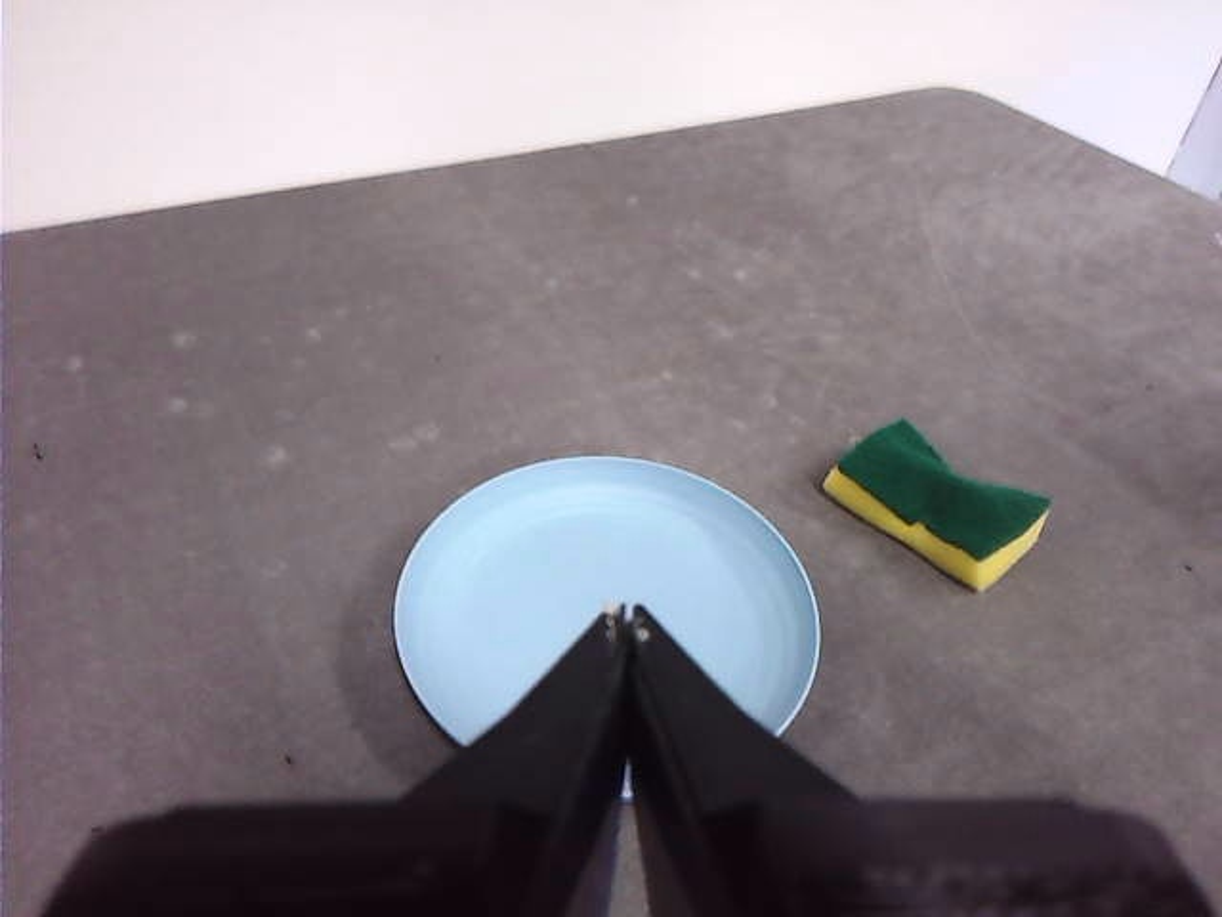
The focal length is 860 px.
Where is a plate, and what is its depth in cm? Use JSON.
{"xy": [558, 539], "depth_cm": 46.8}
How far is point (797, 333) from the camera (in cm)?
65.4
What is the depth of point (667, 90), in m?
0.897
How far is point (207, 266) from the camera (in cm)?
65.3
